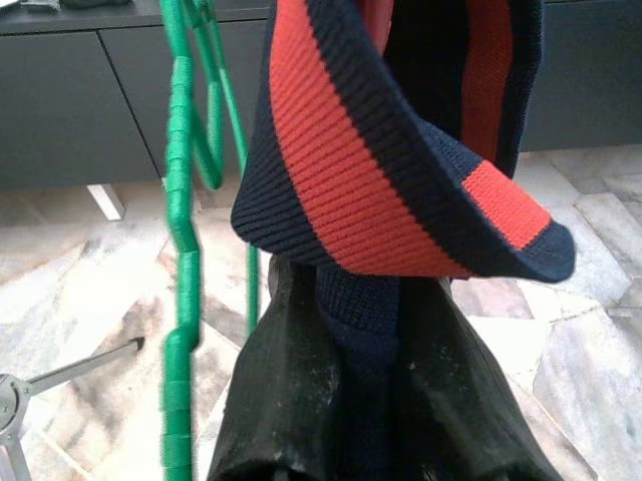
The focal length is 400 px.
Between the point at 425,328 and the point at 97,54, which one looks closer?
the point at 425,328

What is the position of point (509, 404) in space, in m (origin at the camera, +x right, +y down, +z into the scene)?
(0.026, 0.023, 0.057)

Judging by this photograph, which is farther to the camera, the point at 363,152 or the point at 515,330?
the point at 515,330

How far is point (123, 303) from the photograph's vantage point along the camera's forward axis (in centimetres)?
89.7

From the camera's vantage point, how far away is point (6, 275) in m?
0.95

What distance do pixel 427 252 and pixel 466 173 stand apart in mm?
15

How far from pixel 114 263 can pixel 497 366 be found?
3.443 ft

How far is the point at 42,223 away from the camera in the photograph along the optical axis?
1.05 m

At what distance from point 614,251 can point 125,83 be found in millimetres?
1091

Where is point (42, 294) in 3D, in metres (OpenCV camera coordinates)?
(-0.643, 0.115, 0.915)

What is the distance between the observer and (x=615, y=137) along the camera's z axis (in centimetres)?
87.5

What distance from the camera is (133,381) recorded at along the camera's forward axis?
30.97 inches

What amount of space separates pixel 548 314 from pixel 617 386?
0.17m

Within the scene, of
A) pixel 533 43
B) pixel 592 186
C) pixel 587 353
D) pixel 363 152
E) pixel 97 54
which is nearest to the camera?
pixel 363 152

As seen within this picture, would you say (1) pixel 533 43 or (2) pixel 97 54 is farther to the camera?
(2) pixel 97 54

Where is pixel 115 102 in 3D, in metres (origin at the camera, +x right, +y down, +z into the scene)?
(-0.368, -0.251, 0.708)

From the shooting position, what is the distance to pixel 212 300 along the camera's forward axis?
901 mm

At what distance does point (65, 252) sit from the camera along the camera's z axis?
0.99 metres

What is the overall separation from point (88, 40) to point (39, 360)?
2.050 feet

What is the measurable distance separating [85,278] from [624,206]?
53.00 inches

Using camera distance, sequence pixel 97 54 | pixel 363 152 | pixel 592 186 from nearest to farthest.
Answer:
pixel 363 152, pixel 97 54, pixel 592 186

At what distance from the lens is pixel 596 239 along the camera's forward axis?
3.157ft

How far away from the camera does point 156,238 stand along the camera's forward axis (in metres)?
1.01
